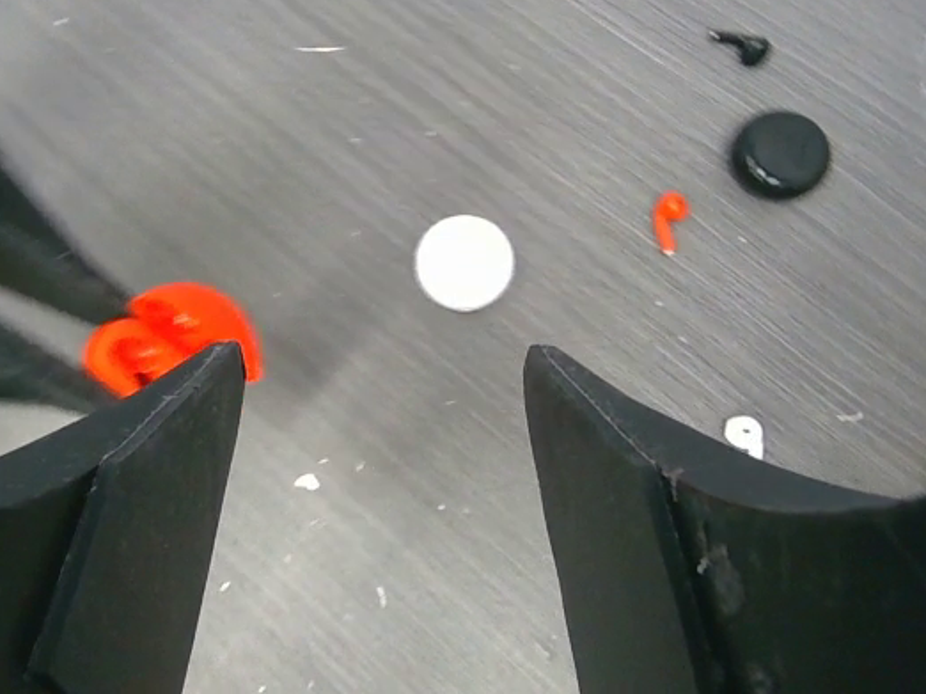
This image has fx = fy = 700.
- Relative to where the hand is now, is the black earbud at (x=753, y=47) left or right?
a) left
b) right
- b)
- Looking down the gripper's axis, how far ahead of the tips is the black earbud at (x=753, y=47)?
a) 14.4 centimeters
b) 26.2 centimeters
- b)
